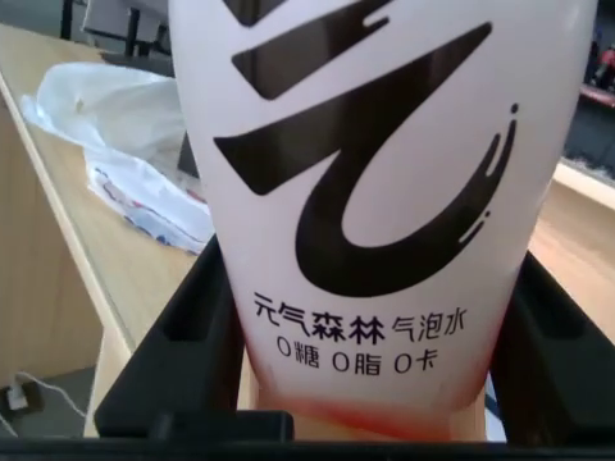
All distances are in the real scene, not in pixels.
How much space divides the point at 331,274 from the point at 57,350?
4.719 feet

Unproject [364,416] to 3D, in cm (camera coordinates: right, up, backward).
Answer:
(1.2, -3.9, -8.6)

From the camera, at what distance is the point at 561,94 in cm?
5.9

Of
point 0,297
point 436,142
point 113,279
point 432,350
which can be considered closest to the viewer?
point 436,142

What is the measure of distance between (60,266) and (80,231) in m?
0.90

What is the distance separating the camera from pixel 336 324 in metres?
0.08

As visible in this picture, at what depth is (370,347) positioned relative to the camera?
0.08 metres

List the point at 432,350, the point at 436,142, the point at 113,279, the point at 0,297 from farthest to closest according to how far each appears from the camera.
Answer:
the point at 0,297
the point at 113,279
the point at 432,350
the point at 436,142

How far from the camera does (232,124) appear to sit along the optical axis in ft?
0.21

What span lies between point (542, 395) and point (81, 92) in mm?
532

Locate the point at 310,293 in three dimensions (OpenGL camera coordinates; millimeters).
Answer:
(1, -11, -74)

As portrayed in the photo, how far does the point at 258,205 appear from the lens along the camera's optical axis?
6.9 cm

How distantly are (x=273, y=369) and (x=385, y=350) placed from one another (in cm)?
2.6

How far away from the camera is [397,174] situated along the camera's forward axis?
0.06m

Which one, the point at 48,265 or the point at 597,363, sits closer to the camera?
the point at 597,363

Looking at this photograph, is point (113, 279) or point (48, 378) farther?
point (48, 378)

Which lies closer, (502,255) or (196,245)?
(502,255)

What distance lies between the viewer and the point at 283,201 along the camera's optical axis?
66mm

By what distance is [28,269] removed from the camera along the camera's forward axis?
3.583 feet

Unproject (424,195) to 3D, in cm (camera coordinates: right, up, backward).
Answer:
(1.8, 0.5, -6.2)

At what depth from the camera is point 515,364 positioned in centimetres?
8.4

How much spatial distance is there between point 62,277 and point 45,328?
17.1 cm
